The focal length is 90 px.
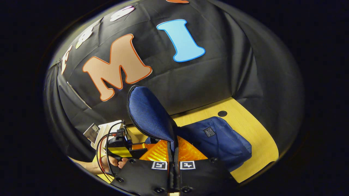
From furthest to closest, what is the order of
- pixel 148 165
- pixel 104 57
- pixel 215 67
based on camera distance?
pixel 215 67 → pixel 104 57 → pixel 148 165

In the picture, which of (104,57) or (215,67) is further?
(215,67)

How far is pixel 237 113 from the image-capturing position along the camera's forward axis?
417 millimetres

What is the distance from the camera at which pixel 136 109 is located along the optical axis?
0.13m

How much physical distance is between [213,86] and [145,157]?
575mm

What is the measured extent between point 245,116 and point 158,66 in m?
0.57

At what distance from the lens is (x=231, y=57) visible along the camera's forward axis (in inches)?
15.14

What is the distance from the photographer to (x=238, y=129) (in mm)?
336

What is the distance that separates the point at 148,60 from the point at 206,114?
0.48 m

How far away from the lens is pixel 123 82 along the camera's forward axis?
0.43 meters

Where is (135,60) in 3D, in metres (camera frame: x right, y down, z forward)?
(-0.187, -0.271, 0.377)

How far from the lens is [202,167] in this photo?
0.06 m

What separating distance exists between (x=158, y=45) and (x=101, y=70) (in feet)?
1.15

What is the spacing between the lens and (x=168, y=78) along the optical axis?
471 mm

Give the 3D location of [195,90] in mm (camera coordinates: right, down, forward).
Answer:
(145, -115, 530)

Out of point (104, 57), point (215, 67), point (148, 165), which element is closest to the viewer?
point (148, 165)

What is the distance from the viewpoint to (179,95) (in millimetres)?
543

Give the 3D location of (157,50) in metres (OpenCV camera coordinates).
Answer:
(-0.073, -0.322, 0.369)

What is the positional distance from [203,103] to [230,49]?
1.569ft

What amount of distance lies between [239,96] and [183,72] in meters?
0.47

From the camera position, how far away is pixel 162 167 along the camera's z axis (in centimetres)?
6.5

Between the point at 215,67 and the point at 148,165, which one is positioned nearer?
the point at 148,165
